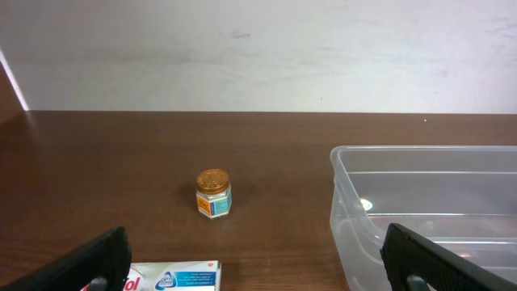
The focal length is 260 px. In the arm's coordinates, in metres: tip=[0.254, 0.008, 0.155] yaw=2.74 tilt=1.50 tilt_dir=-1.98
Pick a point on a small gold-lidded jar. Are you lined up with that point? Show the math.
Small gold-lidded jar: at (214, 187)
Where the gripper would land if lowered vertically: below the picture
Gap right in the picture ≈ -0.052 m
Gap up in the picture ≈ 0.186 m
Picture right, in the arm's axes = (cos(yaw), sin(yaw)) = (cos(2.74), sin(2.74)) = (-0.920, 0.391)
Picture up, in the arm's axes = (-sin(yaw), cos(yaw)) = (-0.391, -0.920)
Move = gap right · picture right + gap up · picture up = -0.052 · (-0.920, 0.391) + 0.186 · (-0.391, -0.920) = (-0.025, -0.191) m
New position = tip + move = (0.254, 0.008) + (-0.025, -0.191) = (0.229, -0.183) m
Distance to move = √((-0.025)² + (-0.191)²) = 0.193 m
Lined up (within 0.02 m)? 0.193 ≥ 0.02, so no
